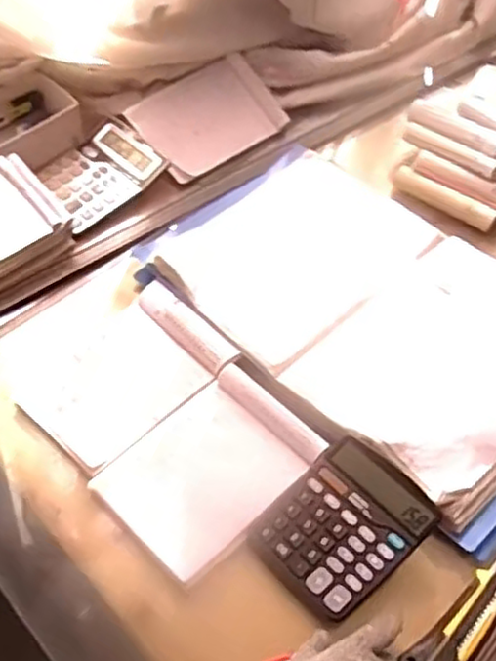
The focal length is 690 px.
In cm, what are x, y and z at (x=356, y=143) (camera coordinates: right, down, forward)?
(13.3, -23.8, 94.7)

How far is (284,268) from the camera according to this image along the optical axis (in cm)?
83.7

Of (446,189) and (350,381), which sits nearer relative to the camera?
(350,381)

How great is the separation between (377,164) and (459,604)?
55.5cm

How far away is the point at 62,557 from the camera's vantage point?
0.623m

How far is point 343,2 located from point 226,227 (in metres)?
0.420

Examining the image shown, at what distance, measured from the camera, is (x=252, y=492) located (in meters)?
0.649

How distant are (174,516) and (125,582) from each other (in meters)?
0.076

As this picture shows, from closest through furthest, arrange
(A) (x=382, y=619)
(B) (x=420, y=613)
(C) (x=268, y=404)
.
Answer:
(A) (x=382, y=619) < (B) (x=420, y=613) < (C) (x=268, y=404)

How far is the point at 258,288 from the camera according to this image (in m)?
0.805

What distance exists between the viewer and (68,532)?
627mm

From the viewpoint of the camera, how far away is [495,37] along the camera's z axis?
114.0 centimetres

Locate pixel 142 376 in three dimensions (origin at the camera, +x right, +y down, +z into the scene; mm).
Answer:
(-114, 50, 721)

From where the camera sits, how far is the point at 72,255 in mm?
833

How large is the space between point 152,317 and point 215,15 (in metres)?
0.463

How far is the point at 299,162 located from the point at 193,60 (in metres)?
0.227

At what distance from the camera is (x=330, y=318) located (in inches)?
31.10

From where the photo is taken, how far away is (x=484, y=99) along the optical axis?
1040 mm

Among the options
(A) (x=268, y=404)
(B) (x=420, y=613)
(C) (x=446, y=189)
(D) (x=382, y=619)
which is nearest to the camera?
(D) (x=382, y=619)

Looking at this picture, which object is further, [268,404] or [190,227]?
[190,227]

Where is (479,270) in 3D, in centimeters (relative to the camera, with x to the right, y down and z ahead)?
(25.7, -6.4, 84.2)

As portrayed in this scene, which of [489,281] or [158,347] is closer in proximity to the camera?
[158,347]

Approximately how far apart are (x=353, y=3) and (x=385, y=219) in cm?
37.4
